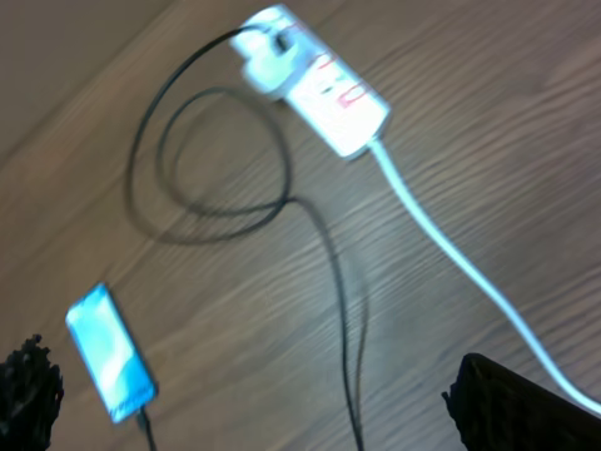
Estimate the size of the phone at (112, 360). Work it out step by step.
Real size ≈ 16.0 cm
Edge pixels: (82, 298), (137, 410)
Size in the image = √((137 - 82)² + (410 - 298)²) = 125 px
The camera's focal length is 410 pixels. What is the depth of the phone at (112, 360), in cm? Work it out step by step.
Distance from the camera = focal length × real size / size in the image = 410 × 16.0 / 125 = 52.5 cm
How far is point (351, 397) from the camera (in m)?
0.42
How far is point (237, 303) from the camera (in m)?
0.47
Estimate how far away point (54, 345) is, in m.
0.55
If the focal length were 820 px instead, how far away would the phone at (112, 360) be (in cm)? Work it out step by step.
Distance from the camera = focal length × real size / size in the image = 820 × 16.0 / 125 = 105.0 cm
